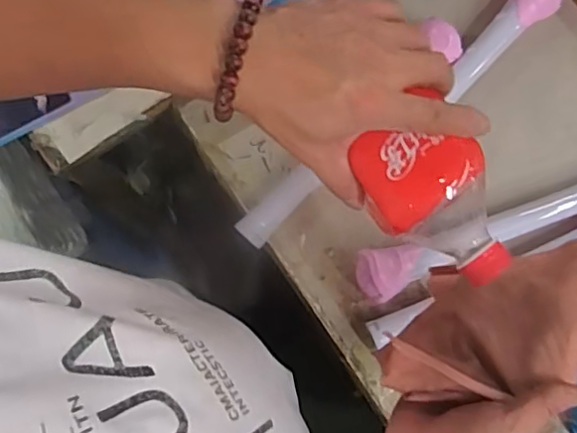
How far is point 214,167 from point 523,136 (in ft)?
1.12

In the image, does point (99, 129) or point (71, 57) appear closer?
point (71, 57)

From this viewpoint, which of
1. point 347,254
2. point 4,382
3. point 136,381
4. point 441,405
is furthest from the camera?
point 347,254

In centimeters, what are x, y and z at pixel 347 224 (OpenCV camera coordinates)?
(6.2, 0.9, 61.0)

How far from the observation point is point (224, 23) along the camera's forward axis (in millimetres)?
306

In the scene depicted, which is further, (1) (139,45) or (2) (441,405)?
(2) (441,405)

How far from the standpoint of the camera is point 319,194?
620 millimetres

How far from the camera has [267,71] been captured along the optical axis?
1.009 feet

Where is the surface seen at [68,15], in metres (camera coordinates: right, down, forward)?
(-0.108, -0.099, 0.311)

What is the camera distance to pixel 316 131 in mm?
322

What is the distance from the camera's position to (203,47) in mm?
305

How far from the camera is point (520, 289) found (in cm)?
39.2

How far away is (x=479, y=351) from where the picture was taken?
15.16 inches

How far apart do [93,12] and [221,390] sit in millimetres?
207

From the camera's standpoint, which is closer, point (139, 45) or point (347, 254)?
point (139, 45)

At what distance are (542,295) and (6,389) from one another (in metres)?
0.31

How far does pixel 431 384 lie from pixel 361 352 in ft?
0.71

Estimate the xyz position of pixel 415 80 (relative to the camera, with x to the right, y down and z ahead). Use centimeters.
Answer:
(7.1, -7.4, 32.6)

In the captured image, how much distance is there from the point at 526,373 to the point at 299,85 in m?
0.22

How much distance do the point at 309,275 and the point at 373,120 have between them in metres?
0.31

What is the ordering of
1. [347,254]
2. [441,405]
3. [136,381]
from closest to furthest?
[136,381] → [441,405] → [347,254]

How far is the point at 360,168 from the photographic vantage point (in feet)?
1.12

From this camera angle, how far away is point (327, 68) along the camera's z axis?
11.99 inches
